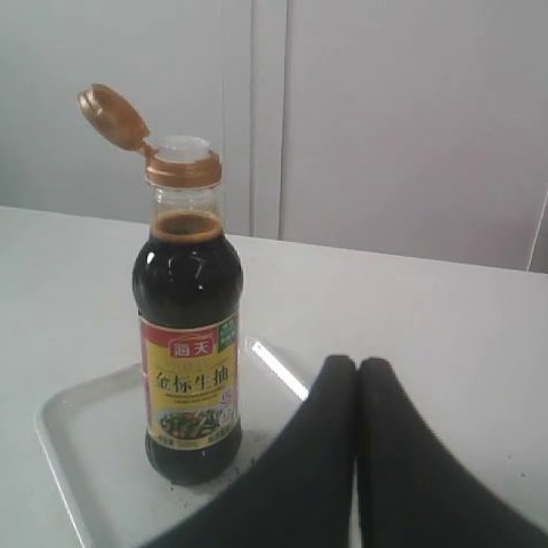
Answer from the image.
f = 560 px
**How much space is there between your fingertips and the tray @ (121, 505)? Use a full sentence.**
The separation between the fingertips and the tray measures 13 inches.

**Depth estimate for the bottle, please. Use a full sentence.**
The z-distance from the camera to the bottle is 13 inches.

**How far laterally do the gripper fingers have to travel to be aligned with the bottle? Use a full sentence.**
Lining my fingers up with the bottle takes a sideways move of 4 inches to the left.

